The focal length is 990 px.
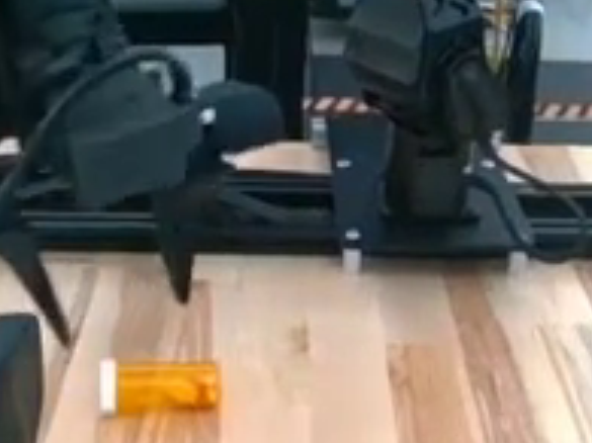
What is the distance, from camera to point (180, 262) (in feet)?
1.686

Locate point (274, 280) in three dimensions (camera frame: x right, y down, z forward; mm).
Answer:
(-14, 38, 643)

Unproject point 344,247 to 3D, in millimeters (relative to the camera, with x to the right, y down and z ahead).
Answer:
(31, 16, 643)

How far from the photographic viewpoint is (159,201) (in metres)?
0.500

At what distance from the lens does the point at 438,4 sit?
1.919ft

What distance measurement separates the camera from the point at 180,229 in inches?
19.72

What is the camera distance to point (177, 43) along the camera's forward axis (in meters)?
1.031

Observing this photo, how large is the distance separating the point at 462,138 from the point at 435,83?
0.145ft

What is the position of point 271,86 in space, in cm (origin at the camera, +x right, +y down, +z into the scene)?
(-2.7, -14.8, 106.8)

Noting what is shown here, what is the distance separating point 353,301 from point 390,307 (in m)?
0.023

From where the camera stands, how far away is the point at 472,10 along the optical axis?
23.40 inches

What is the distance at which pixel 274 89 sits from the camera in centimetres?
106.9

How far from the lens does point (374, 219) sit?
666 millimetres

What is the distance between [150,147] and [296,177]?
335 mm

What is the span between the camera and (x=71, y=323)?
59.0 centimetres
